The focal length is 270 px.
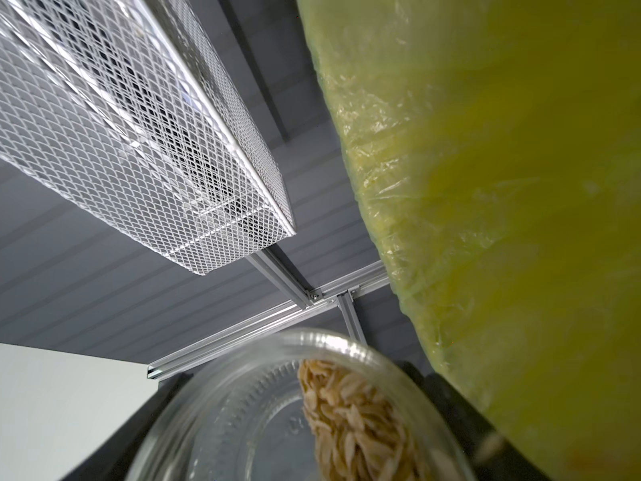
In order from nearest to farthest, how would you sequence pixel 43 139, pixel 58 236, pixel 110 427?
1. pixel 43 139
2. pixel 58 236
3. pixel 110 427

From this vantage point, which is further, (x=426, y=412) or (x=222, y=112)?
(x=222, y=112)

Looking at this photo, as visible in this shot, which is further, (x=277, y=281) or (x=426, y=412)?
(x=277, y=281)

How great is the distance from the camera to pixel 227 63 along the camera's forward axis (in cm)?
24.4

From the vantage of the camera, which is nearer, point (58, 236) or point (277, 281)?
point (58, 236)

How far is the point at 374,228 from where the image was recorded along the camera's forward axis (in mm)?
181

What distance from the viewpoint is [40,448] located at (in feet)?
1.53

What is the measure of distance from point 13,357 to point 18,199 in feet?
1.27

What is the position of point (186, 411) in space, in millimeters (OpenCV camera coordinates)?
(-43, 51, 85)

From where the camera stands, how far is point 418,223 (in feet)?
0.55

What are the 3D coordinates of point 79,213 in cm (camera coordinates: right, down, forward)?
(-29.0, -3.1, 31.2)

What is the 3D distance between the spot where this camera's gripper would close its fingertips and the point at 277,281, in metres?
0.44

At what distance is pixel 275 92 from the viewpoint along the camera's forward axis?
0.28 metres

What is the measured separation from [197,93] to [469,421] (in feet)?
0.54

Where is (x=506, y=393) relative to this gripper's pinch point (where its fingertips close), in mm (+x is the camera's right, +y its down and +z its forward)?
(96, 22, 44)

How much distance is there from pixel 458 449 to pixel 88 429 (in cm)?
77.0

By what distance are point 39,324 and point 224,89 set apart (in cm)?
55.0

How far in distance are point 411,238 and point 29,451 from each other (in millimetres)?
714

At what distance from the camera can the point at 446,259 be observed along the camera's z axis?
6.51 inches

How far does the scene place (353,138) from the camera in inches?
6.26

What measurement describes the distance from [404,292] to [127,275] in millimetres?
441

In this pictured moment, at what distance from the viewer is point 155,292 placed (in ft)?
1.58

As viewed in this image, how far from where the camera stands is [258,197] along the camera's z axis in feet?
0.67

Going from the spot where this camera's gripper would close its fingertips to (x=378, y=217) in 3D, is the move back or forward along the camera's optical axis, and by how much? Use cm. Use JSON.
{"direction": "forward", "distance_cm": 7.9}

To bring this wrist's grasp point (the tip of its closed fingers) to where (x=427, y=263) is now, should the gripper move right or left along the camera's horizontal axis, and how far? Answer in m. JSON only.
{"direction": "right", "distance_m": 0.069}

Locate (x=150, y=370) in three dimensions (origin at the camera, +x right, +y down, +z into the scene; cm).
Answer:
(-46.2, 32.7, 71.9)

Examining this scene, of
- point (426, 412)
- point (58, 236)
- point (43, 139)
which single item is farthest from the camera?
point (58, 236)
